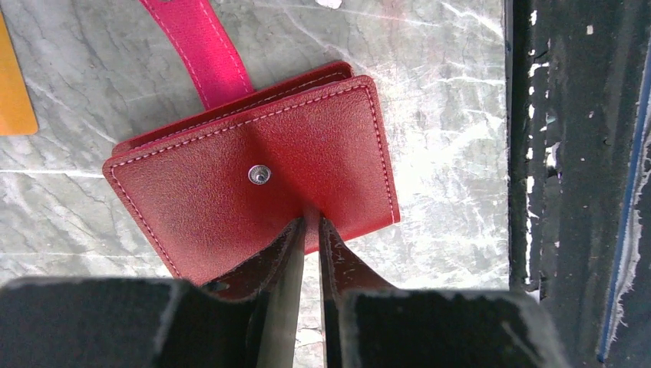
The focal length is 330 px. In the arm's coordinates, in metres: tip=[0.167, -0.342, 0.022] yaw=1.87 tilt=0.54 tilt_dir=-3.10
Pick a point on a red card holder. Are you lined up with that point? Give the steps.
Red card holder: at (304, 128)
Spot straight below the gripper: (308, 211)
Offset right in the image ≈ -0.004 m
Offset up in the image ≈ 0.045 m
Image right, in the arm's axes = (cos(yaw), sin(yaw)) = (cos(1.87), sin(1.87)) = (-0.295, 0.956)
Image up, in the arm's axes = (-sin(yaw), cos(yaw)) = (-0.956, -0.295)
Move = offset right * image right + offset up * image up = -0.004 * (-0.295, 0.956) + 0.045 * (-0.956, -0.295) = (-0.042, -0.017) m
Goal = tip + move = (0.167, -0.342) + (-0.042, -0.017) = (0.125, -0.359) m
Distance to move = sqrt((-0.042)^2 + (-0.017)^2) = 0.045 m
Lined up (within 0.02 m)? 0.045 >= 0.02, so no
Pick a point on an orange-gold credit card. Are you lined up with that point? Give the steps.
Orange-gold credit card: at (17, 113)
Spot straight below the gripper: (308, 211)
Offset right in the image ≈ -0.111 m
Offset up in the image ≈ 0.050 m
Image right, in the arm's axes = (cos(yaw), sin(yaw)) = (cos(1.87), sin(1.87)) = (-0.295, 0.956)
Image up, in the arm's axes = (-sin(yaw), cos(yaw)) = (-0.956, -0.295)
Move = offset right * image right + offset up * image up = -0.111 * (-0.295, 0.956) + 0.050 * (-0.956, -0.295) = (-0.015, -0.121) m
Goal = tip + move = (0.167, -0.342) + (-0.015, -0.121) = (0.152, -0.463) m
Distance to move = sqrt((-0.015)^2 + (-0.121)^2) = 0.122 m
Lined up (within 0.02 m)? 0.122 >= 0.02, so no
